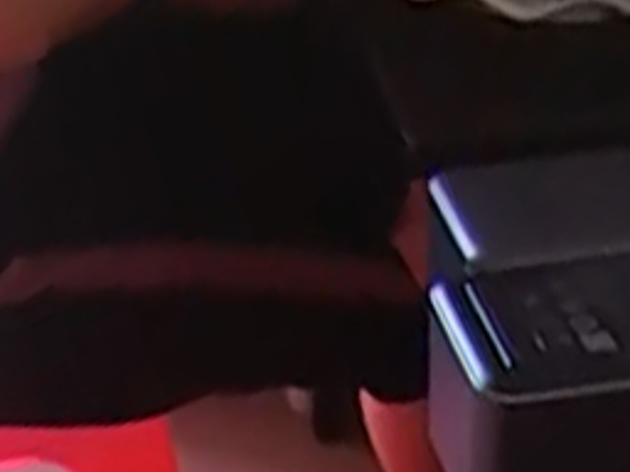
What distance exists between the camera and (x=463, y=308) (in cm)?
39.3

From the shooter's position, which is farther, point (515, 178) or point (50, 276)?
point (50, 276)

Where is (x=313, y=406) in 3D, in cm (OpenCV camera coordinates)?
(-0.2, 17.1, 157.1)

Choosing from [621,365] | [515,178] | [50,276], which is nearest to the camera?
[621,365]

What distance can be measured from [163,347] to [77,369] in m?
0.056

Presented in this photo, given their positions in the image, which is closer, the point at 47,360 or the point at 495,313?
the point at 495,313

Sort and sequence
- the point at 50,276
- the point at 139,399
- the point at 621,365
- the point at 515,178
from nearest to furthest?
the point at 621,365 < the point at 515,178 < the point at 50,276 < the point at 139,399

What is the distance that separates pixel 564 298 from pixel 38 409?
600 millimetres

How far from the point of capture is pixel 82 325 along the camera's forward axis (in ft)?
2.998

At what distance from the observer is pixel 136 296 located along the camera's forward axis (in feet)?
3.013

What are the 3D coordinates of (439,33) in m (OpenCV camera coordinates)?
(0.050, -0.082, 0.637)

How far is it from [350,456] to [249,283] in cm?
66.8

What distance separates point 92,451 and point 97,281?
131 millimetres

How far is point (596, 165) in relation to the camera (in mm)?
454

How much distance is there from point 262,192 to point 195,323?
9.0 cm

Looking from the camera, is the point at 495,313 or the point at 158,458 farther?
the point at 158,458

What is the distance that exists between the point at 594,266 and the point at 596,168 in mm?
55

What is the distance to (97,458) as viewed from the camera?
968 mm

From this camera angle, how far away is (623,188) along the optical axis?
445 mm

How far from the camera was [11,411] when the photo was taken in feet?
3.060

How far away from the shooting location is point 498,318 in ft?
1.278

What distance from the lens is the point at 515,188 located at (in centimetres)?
44.1

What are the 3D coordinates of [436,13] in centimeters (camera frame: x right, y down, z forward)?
(4.9, -8.9, 63.3)
